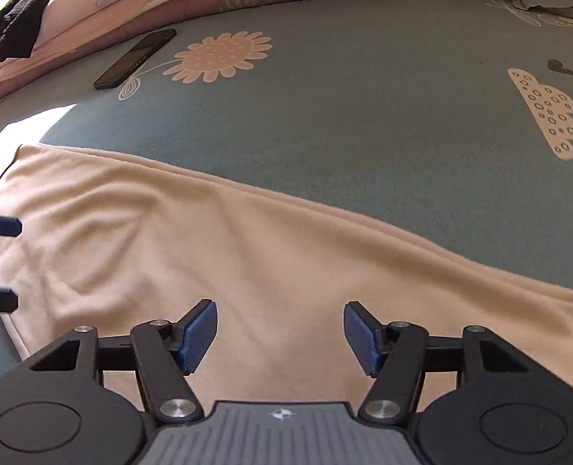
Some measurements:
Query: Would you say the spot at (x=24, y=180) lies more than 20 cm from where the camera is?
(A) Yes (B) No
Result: (A) Yes
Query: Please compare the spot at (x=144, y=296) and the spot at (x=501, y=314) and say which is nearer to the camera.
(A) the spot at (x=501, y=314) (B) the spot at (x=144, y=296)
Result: (A) the spot at (x=501, y=314)
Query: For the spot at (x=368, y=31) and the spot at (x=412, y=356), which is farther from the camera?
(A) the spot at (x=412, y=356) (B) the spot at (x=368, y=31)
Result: (B) the spot at (x=368, y=31)
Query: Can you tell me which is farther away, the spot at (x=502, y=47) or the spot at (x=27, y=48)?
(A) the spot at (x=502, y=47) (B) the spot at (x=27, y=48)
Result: (B) the spot at (x=27, y=48)
